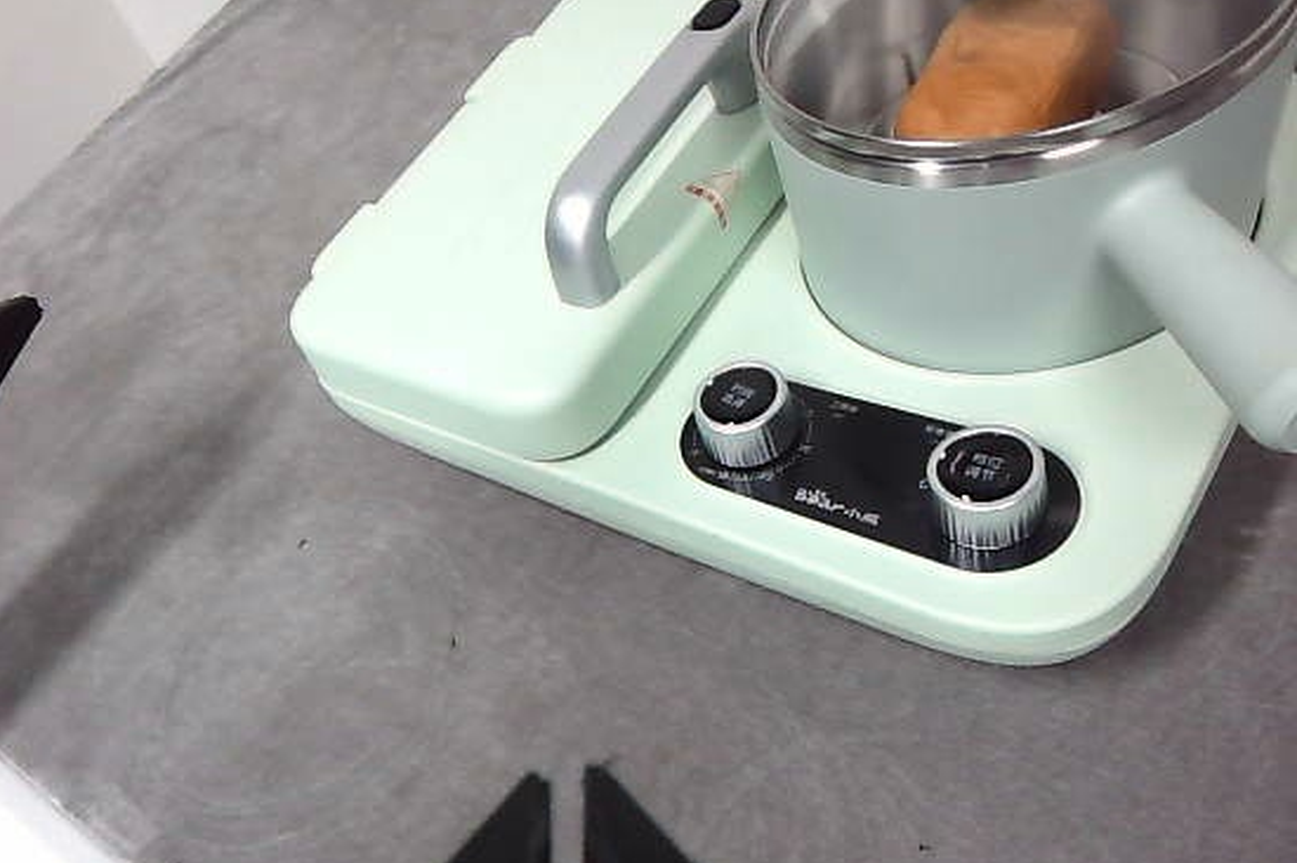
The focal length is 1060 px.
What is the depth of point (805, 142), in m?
0.32
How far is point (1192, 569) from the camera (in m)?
0.35
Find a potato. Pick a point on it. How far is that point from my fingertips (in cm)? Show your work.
Where the fingertips would meet: at (569, 808), depth: about 12.3 cm
Potato: at (1003, 69), depth: about 31.5 cm
Ahead = object depth - fingertip depth = 31.5 - 12.3 = 19.2 cm
Right of the fingertips: about 12.9 cm
Down from the fingertips: about -17.2 cm
Distance = sqrt(ahead^2 + right^2 + down^2) = sqrt(19.2^2 + 12.9^2 + (-17.2)^2) = 28.8 cm
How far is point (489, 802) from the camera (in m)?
0.40
